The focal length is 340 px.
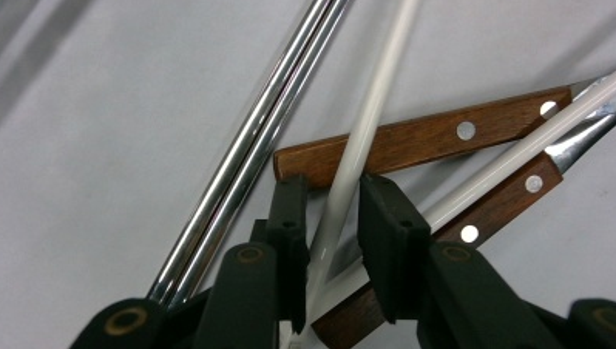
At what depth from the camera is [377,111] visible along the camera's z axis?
0.363 feet

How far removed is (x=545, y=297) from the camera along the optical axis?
4.88 inches

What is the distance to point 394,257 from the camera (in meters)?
0.071

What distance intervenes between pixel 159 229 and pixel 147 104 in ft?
0.141

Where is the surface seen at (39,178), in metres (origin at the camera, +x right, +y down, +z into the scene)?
(-0.091, 0.001, 0.112)

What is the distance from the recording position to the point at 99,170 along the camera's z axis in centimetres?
11.3

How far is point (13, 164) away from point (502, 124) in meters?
0.163

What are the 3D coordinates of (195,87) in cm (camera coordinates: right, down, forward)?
(-3.8, -2.9, 11.2)

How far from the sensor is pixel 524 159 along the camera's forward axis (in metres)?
0.110

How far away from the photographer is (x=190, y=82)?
11.2cm

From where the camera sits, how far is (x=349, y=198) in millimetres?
94

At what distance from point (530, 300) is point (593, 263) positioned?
0.027 m

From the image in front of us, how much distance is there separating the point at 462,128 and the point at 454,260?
2.25 inches

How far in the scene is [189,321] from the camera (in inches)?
2.50

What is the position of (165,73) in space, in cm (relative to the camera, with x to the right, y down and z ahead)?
(-4.7, -3.4, 11.1)

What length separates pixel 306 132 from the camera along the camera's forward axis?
11.5cm

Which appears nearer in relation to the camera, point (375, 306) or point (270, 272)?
point (270, 272)

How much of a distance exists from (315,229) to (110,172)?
0.073 m

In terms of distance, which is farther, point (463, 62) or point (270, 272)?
point (463, 62)

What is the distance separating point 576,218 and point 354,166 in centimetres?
8.8

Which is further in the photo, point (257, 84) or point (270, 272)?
point (257, 84)
